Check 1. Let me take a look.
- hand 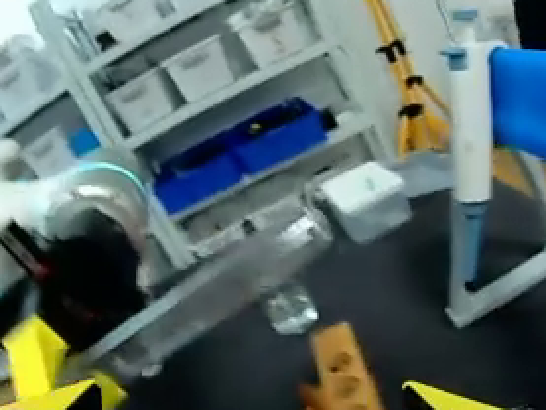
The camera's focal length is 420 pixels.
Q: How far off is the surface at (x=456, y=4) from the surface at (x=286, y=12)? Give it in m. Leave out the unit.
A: 1.31
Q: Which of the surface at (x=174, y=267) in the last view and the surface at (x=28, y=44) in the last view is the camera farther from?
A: surface at (x=174, y=267) in the last view
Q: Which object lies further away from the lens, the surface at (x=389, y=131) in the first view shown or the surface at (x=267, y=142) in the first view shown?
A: surface at (x=389, y=131) in the first view shown
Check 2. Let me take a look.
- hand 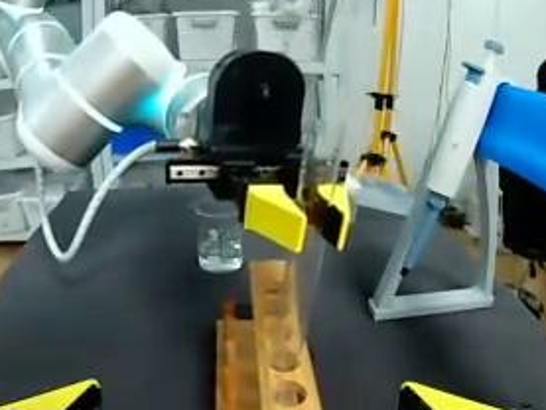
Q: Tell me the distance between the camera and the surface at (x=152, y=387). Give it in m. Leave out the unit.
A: 0.34
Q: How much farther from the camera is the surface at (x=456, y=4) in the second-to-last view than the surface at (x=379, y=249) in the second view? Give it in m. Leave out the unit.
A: 1.66
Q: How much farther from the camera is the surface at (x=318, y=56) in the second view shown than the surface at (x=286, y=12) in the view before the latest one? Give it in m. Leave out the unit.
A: 0.53
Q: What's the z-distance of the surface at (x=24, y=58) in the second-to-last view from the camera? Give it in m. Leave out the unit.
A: 1.72
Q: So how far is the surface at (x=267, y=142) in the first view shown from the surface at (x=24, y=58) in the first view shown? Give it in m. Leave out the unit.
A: 1.29
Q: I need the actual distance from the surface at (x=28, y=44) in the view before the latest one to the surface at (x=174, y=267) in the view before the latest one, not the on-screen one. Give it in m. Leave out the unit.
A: 1.49
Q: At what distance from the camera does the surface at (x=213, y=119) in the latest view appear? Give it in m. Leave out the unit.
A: 0.29
